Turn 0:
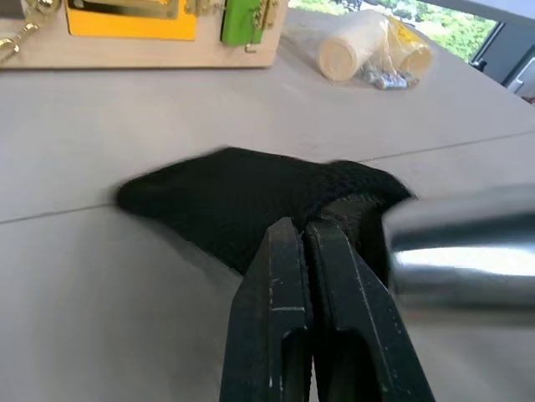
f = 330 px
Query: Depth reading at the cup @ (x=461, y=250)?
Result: Approx. 0.096m
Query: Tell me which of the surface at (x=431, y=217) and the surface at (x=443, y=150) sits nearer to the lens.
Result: The surface at (x=431, y=217)
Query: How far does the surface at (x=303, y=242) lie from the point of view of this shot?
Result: Approx. 0.082m
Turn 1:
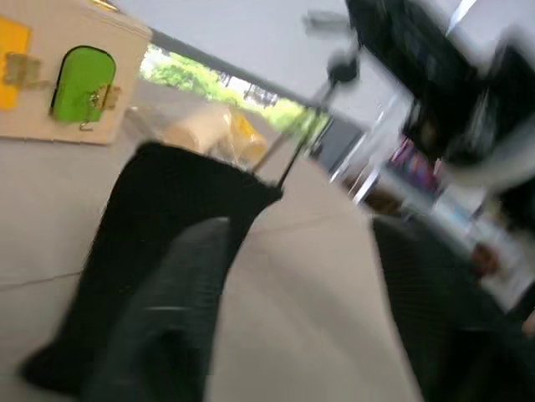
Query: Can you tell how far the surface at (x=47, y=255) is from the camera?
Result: Approx. 0.217m
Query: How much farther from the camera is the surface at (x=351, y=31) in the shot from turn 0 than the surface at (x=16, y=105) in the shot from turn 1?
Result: 0.101m
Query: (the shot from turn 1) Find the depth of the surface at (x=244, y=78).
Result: Approx. 0.874m
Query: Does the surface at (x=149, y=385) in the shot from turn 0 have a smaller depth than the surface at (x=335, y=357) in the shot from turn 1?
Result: Yep
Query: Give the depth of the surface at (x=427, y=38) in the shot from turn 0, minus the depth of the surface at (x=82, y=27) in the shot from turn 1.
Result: 0.387m
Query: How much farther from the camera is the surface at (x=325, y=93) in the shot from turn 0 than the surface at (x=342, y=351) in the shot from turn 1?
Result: 0.057m
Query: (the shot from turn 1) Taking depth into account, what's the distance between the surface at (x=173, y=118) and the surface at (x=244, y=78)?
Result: Approx. 0.538m
